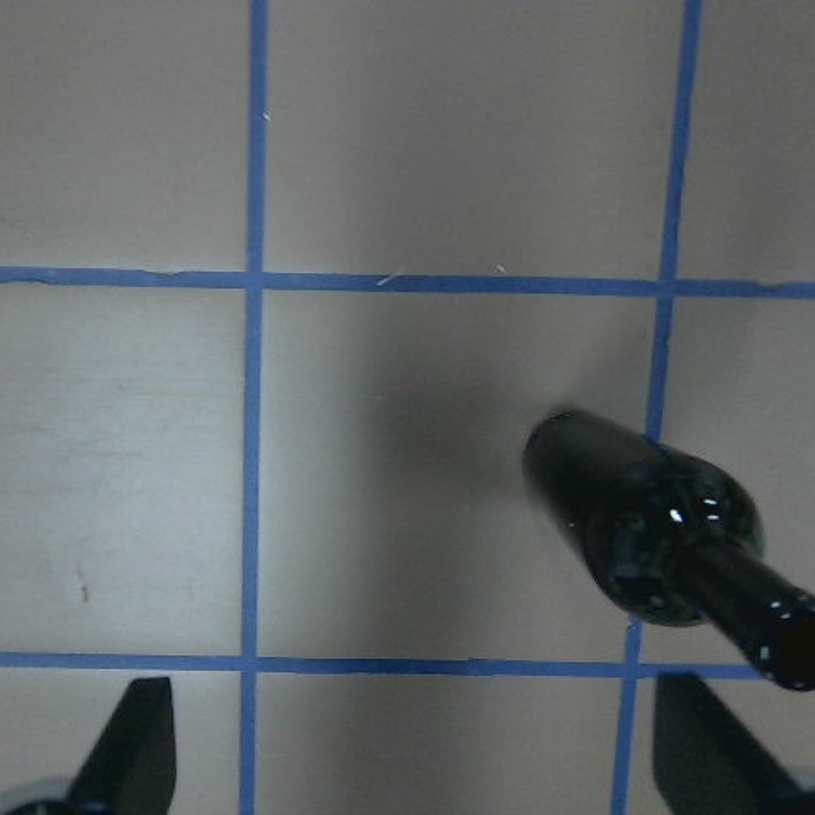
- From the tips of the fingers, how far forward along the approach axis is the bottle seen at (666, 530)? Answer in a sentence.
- The bottle seen at (666, 530) is 14.5 cm ahead.
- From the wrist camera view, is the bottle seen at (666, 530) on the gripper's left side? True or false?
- False
